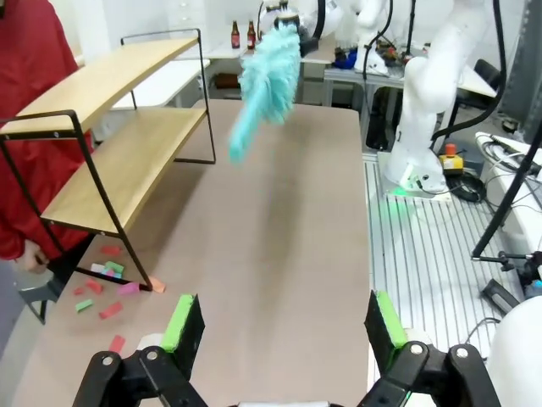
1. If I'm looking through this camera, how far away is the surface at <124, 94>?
37.6 centimeters
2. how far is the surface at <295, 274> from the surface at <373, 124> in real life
213.5 centimeters
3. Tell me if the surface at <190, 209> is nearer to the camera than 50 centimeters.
No
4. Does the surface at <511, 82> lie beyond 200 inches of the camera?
No
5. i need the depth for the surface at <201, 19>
177.0 centimeters
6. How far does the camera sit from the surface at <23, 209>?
58.5 centimeters
